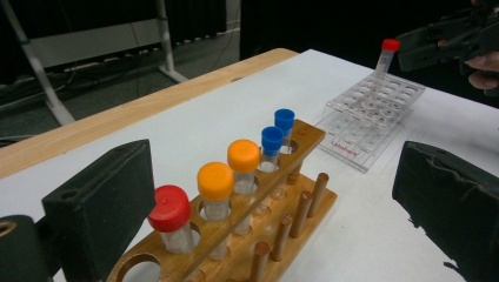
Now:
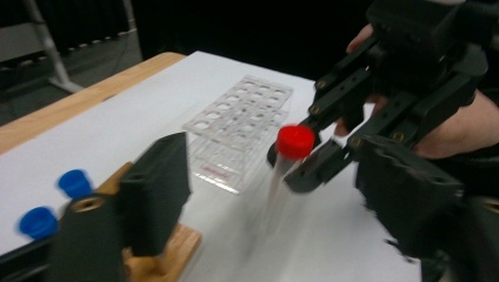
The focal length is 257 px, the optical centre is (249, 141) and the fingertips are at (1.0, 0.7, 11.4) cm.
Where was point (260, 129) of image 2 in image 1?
[397, 116]
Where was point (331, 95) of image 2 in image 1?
out of view
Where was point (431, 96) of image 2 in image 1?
out of view
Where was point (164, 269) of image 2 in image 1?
[312, 213]
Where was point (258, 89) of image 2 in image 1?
[389, 84]
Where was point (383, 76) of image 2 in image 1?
out of view
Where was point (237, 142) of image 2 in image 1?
[375, 123]
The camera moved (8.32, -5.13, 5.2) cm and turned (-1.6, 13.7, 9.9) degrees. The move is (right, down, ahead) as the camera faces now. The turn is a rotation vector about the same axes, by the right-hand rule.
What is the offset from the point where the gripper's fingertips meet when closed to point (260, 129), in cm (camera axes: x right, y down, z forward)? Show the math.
In image 1: (397, 116)
Lens distortion: small
Corrected for the turn = (397, 116) rotated by (1.6, -13.7, -9.9) degrees = (318, 94)
Parallax in x = 318 − 260 = 58 px
Pixels from centre = 318 − 249 = 69 px
Depth = (focal length × move right − pixels from centre × move ahead) / parallax = (257 × 8.32 − 69 × 5.2) / 58 = (2138.24 − 358.8) / 58 = 1779.44 / 58 = 30.7 cm
Right of the camera = (x − centre x) × depth / focal length = (260 − 249) × 30.7 / 257 = 1.3 cm
Down from the camera = (y − centre y) × depth / focal length = (129 − 141) × 30.7 / 257 = -1.4 cm
Offset = (right, down, depth) − fingertips = (1.3, -1.4, 30.7) − (1.0, 0.7, 11.4) = (0.3, -2.1, 19.3) cm
Between the fingers? no
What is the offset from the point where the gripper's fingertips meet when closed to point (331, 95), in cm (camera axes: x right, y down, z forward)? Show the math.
In image 1: out of view, so can't triangulate
Depth ≈ 17.9 cm
Right of the camera = (x − centre x) × depth / focal length = (331 − 249) × 17.9 / 257 = 5.7 cm
Down from the camera = (y − centre y) × depth / focal length = (95 − 141) × 17.9 / 257 = -3.2 cm
Offset = (right, down, depth) − fingertips = (5.7, -3.2, 17.9) − (1.0, 0.7, 11.4) = (4.7, -3.9, 6.5) cm
Between the fingers? no
